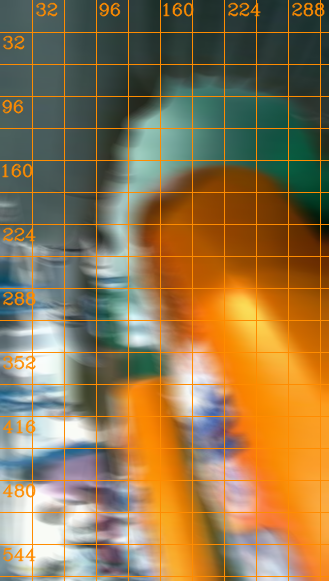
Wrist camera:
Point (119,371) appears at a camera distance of 69.7 centimetres.
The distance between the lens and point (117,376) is 68.9 centimetres.
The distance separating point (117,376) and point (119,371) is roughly 1.4 centimetres.
